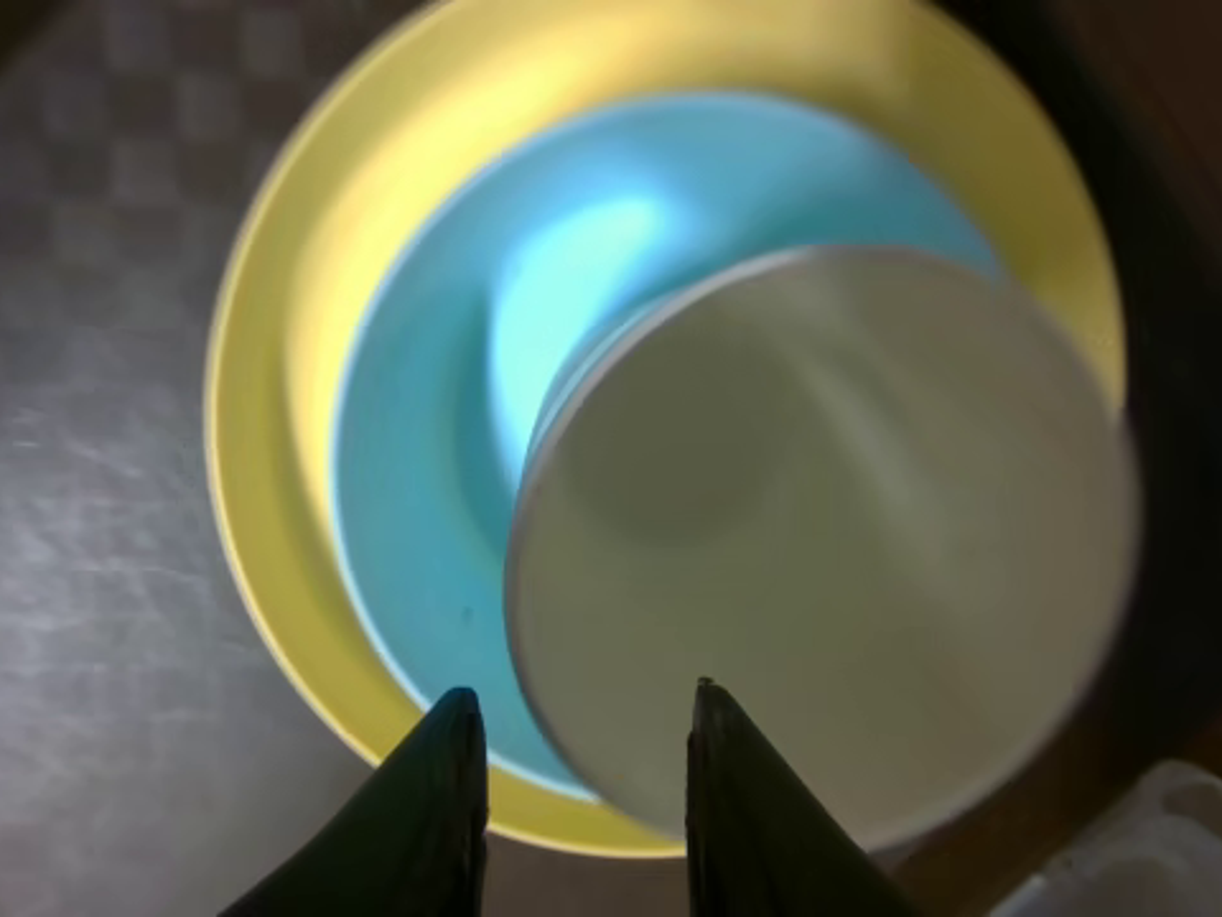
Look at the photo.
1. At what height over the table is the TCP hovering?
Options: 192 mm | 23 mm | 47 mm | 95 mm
95 mm
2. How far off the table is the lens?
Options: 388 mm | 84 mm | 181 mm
181 mm
